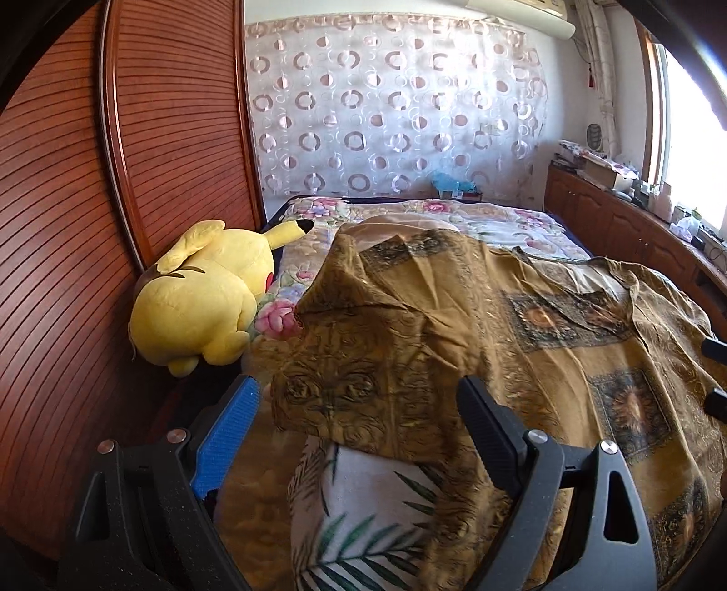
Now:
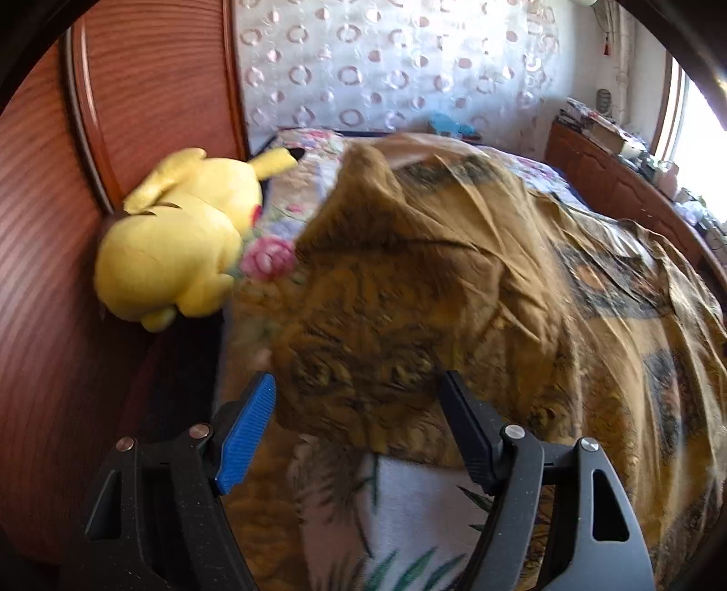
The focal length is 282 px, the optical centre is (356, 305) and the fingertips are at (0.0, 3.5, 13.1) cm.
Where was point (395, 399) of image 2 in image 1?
[349, 407]
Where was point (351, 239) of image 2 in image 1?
[327, 305]
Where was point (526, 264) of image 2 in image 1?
[455, 314]
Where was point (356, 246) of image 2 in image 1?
[330, 309]
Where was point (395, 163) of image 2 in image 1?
[370, 243]
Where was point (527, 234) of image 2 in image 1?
[464, 291]
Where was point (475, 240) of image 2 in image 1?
[413, 300]
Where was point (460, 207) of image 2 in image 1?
[410, 275]
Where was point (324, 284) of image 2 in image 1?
[309, 336]
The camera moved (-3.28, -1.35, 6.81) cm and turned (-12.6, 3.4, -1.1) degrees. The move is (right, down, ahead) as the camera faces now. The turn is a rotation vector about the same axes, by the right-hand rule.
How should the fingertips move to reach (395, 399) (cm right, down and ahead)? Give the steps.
Same point in image 1: (349, 407)
Lens distortion: small
Without the rotation = (349, 407) rotated by (12.6, -3.4, 1.1) degrees = (332, 341)
Parallax in x = 332 - 395 = -63 px
Pixels from centre = 332 - 356 = -24 px
Depth = (focal length * move right - pixels from centre * move ahead) / parallax = (282 * (-3.28) - (-24) * 6.81) / (-63) = (-924.96 - (-163.44)) / (-63) = -761.52 / (-63) = 12.1 cm
Right of the camera ~ 1.8 cm
Down from the camera ~ 4.2 cm
Offset = (right, down, depth) - fingertips = (1.8, 4.2, 12.1) - (0.0, 3.5, 13.1) = (1.8, 0.7, -1.0) cm
Between the fingers? yes
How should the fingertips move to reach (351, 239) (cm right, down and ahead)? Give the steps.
Same point in image 1: (327, 305)
Lens distortion: small
Without the rotation = (327, 305) rotated by (12.6, -3.4, 1.1) degrees = (310, 241)
Parallax in x = 310 - 351 = -41 px
Pixels from centre = 310 - 356 = -46 px
Depth = (focal length * move right - pixels from centre * move ahead) / parallax = (282 * (-3.28) - (-46) * 6.81) / (-41) = (-924.96 - (-313.26)) / (-41) = -611.7 / (-41) = 14.9 cm
Right of the camera = (x - centre x) * depth / focal length = (351 - 356) * 14.9 / 282 = -0.3 cm
Down from the camera = (y - centre y) * depth / focal length = (239 - 305) * 14.9 / 282 = -3.5 cm
Offset = (right, down, depth) - fingertips = (-0.3, -3.5, 14.9) - (0.0, 3.5, 13.1) = (-0.3, -7.0, 1.8) cm
Between the fingers? no
